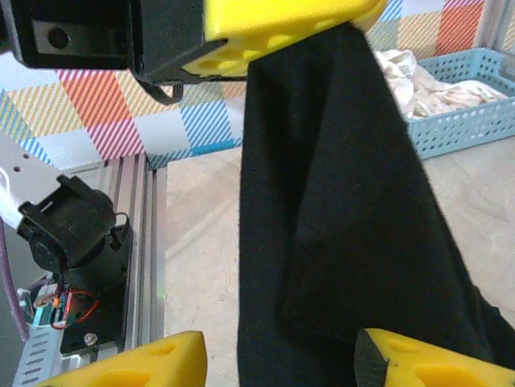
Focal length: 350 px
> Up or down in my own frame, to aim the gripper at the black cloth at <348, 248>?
up
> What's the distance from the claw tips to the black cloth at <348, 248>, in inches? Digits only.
1.3
